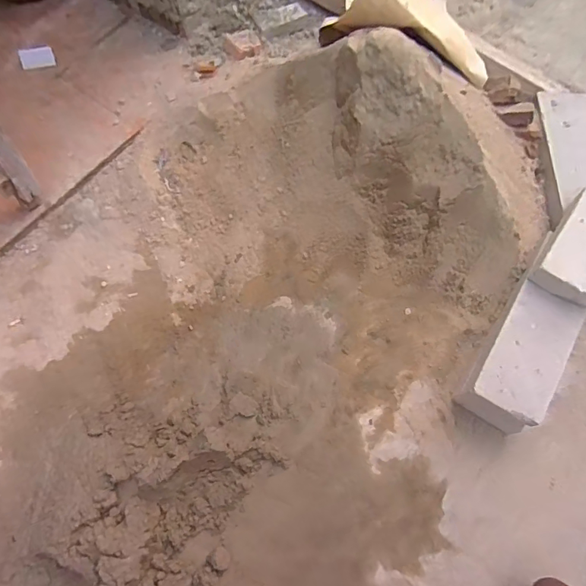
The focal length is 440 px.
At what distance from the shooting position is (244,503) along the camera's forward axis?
3.715 ft

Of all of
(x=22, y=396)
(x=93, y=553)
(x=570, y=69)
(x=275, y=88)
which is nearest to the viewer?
(x=93, y=553)

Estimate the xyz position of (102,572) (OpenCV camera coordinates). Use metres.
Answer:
(-0.462, 0.680, 1.000)

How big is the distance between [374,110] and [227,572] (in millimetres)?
1334

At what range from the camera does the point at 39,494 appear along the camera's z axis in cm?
109.8

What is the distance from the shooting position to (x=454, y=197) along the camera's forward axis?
1.36 meters

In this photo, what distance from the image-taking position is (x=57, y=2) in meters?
1.70

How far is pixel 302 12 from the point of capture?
1.71 meters

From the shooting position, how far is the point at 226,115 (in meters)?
1.51

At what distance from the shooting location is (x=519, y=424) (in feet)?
3.57

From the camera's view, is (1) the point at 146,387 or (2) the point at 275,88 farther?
(2) the point at 275,88

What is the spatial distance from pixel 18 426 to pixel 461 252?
4.499ft

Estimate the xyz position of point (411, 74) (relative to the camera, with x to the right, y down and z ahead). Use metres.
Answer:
(0.323, -0.579, 1.263)

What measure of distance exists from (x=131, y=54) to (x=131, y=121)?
0.901 ft

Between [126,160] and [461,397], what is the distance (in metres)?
1.24

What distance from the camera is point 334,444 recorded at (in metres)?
1.19

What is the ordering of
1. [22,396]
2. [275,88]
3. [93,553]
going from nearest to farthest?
[93,553] < [22,396] < [275,88]

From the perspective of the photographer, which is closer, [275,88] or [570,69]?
[275,88]

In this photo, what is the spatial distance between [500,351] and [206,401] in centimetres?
83.6

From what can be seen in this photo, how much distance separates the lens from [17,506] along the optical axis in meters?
1.09

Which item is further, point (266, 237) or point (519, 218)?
point (266, 237)

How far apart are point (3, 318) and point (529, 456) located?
59.73 inches

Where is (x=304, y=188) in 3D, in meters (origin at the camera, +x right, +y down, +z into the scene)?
(0.041, -0.334, 1.508)
